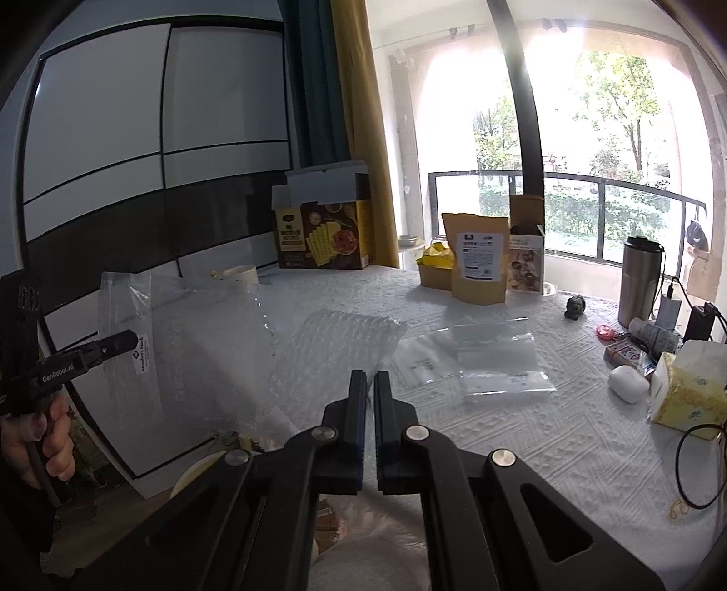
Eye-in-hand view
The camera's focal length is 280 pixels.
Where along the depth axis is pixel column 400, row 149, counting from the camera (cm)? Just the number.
224.2
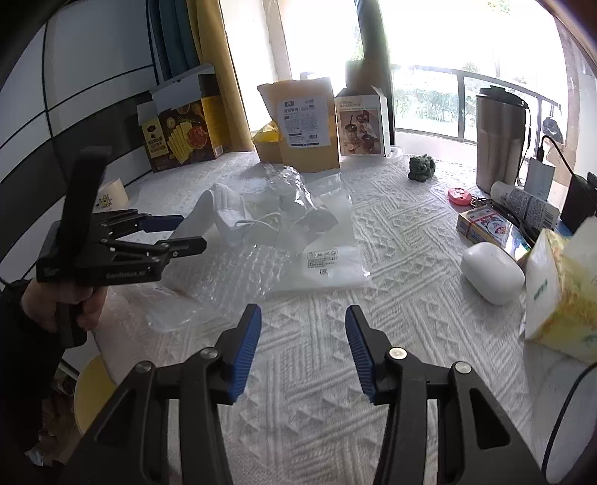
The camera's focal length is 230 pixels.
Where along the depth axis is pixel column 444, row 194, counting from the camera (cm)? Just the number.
27.8
